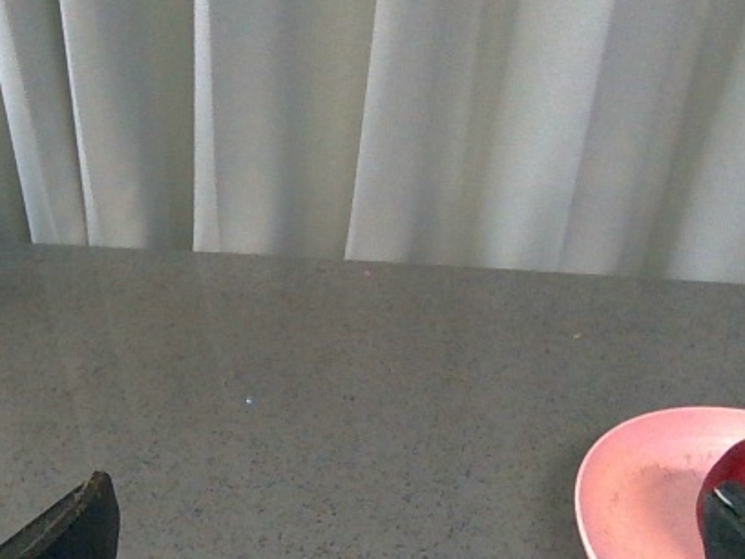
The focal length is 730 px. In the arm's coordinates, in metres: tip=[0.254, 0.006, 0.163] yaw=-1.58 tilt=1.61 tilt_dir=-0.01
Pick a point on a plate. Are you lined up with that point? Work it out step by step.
Plate: pixel (630, 532)
Going straight down, the gripper lands: below the picture
Error right in the picture ≈ 0.167 m
Error up in the picture ≈ 0.240 m
Picture right, in the arm's axes = (cos(yaw), sin(yaw)) = (cos(-1.58), sin(-1.58)) = (-0.009, -1.000)
Picture up, in the arm's axes = (-sin(yaw), cos(yaw)) = (1.000, -0.009)
Move = error right * picture right + error up * picture up = 0.167 * (-0.009, -1.000) + 0.240 * (1.000, -0.009) = (0.238, -0.169) m
Goal = tip + move = (0.254, 0.006) + (0.238, -0.169) = (0.492, -0.163) m
Length of the move = sqrt(0.238^2 + (-0.169)^2) = 0.292 m
Lined up (within 0.02 m)? 0.292 >= 0.02, so no
